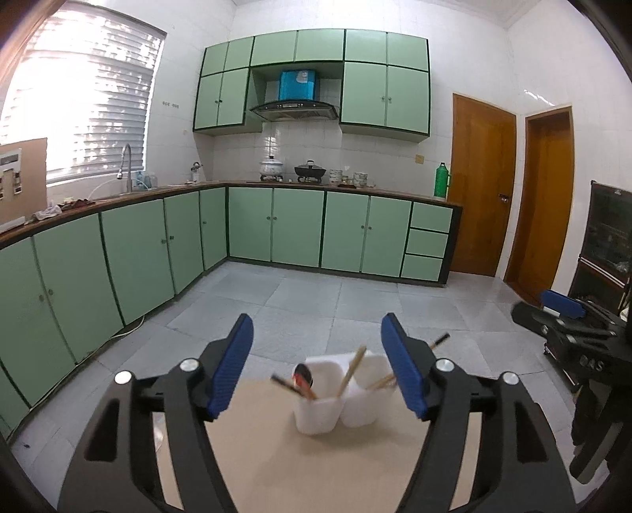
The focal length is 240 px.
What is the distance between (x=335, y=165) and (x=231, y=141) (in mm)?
1264

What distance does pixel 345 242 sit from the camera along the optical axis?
82.12 inches

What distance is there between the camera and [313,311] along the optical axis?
1.596 meters

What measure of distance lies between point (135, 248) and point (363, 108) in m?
1.997

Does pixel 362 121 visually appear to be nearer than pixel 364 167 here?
Yes

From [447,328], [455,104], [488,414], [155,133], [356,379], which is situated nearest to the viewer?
[488,414]

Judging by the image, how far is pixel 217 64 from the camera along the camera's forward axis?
1.767 meters

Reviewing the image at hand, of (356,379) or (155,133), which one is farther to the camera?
(155,133)

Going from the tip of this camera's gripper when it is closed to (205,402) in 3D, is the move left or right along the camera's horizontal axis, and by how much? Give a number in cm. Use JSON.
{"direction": "left", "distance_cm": 3.9}

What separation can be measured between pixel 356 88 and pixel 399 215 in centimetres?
117.6

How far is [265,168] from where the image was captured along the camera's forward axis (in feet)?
7.172

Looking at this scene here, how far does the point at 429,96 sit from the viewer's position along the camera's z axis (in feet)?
5.267

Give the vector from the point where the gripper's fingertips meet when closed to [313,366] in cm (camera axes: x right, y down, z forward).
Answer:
(-0.6, 11.8, 19.3)

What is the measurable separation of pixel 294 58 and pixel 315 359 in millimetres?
2419

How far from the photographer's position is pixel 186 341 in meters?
1.149

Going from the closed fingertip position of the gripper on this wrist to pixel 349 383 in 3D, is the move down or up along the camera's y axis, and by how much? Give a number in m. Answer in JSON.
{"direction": "down", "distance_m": 0.131}

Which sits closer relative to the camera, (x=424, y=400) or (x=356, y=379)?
(x=424, y=400)

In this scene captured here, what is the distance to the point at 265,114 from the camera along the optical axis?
2.045 metres

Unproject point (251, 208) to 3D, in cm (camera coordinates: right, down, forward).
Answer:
(-60.7, -46.1, 213.4)

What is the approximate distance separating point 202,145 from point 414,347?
288.0 cm

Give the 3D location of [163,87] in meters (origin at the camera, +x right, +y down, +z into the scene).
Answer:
(-1.401, -1.552, 1.445)

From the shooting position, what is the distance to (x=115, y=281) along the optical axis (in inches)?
38.58

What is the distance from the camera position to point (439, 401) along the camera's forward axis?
68mm

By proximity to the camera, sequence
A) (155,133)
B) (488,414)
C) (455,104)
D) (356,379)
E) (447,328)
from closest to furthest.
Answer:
1. (488,414)
2. (356,379)
3. (447,328)
4. (155,133)
5. (455,104)

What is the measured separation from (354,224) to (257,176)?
128.3 centimetres

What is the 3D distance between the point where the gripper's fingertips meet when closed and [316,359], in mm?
228

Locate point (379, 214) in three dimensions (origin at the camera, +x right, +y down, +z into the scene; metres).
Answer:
(0.510, -0.365, 1.948)
